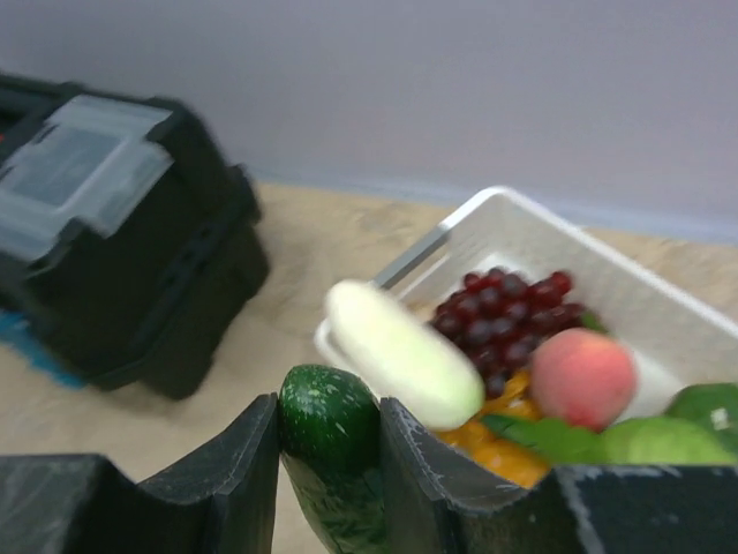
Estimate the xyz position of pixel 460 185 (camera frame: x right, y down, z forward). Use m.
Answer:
(0.097, -0.098, 0.542)

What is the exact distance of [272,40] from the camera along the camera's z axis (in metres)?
0.469

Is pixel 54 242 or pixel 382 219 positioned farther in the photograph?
pixel 382 219

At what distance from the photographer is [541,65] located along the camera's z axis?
410mm

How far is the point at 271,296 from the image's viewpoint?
0.507 m

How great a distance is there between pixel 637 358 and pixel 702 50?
0.760ft

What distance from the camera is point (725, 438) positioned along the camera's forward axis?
1.066 ft

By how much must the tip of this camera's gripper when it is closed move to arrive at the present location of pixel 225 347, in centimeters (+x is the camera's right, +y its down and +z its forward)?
(-12.9, 3.1, 33.5)

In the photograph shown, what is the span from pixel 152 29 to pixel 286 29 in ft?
0.513

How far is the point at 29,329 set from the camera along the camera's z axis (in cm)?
32.9

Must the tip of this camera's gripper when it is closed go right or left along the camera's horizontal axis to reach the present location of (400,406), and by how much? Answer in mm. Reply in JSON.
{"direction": "right", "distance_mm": 19}

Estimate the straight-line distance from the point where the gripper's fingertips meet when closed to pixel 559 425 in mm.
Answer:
196

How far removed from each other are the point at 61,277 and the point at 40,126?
0.158m

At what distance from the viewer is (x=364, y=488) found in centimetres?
12.8

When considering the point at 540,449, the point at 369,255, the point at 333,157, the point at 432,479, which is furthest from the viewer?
the point at 333,157

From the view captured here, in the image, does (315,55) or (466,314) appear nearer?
(466,314)

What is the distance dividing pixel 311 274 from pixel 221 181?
0.152 metres

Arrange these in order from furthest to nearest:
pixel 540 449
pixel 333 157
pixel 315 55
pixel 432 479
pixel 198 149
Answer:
1. pixel 333 157
2. pixel 315 55
3. pixel 198 149
4. pixel 540 449
5. pixel 432 479

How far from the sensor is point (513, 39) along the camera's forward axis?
40.0 cm

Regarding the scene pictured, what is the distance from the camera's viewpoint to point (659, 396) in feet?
1.308

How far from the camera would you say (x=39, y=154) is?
1.159ft

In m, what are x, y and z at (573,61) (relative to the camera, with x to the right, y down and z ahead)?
(0.159, -0.168, 0.400)

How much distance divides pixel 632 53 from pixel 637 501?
43.0 centimetres

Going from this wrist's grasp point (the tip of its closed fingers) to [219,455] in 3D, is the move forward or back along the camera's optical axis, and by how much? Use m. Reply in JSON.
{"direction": "back", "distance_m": 0.054}

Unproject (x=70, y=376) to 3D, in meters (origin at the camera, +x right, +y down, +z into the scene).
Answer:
(-0.224, 0.075, 0.360)

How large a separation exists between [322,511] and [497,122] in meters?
0.413

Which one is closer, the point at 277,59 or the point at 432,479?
the point at 432,479
